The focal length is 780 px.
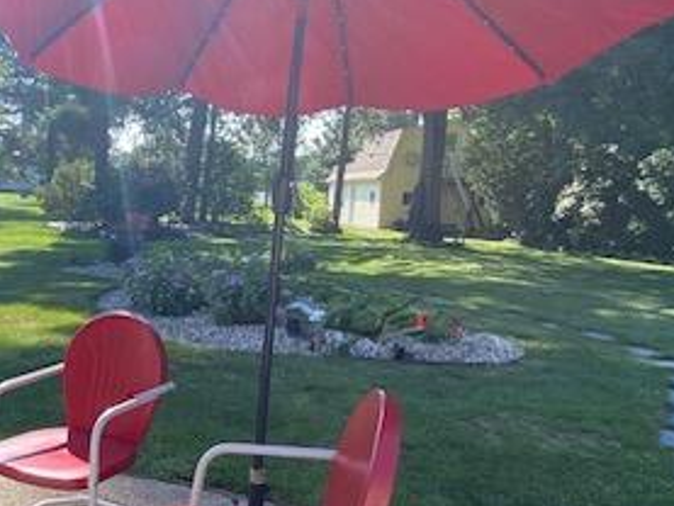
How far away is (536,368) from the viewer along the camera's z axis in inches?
317

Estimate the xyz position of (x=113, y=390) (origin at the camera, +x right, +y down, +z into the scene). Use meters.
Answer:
(-1.00, 0.61, 3.34)

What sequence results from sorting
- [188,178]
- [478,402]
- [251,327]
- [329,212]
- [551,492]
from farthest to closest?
1. [329,212]
2. [188,178]
3. [251,327]
4. [478,402]
5. [551,492]

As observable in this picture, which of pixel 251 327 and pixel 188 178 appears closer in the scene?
pixel 251 327

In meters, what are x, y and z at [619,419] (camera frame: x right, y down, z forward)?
(2.08, 1.28, 6.36)

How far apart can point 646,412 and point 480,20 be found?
451 cm

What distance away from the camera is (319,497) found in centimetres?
410

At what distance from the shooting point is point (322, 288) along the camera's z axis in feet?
31.4

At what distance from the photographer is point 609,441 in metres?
5.74

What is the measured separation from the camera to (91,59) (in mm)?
3534

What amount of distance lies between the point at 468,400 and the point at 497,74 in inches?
141

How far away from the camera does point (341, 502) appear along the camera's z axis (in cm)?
243

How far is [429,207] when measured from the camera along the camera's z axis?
26.9 meters

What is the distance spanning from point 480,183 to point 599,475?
27526 mm

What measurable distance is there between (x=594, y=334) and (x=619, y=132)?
44.9 feet

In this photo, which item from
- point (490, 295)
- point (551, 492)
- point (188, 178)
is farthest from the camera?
point (188, 178)

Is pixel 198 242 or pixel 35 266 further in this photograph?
pixel 198 242

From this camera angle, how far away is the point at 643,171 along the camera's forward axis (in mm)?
25150

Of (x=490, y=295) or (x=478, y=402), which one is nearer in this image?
(x=478, y=402)

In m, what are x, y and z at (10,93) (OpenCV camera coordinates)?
(-19.57, -9.59, 44.68)

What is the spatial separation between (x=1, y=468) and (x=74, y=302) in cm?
733

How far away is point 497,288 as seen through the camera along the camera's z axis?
15.3m

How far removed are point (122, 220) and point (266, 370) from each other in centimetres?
1639
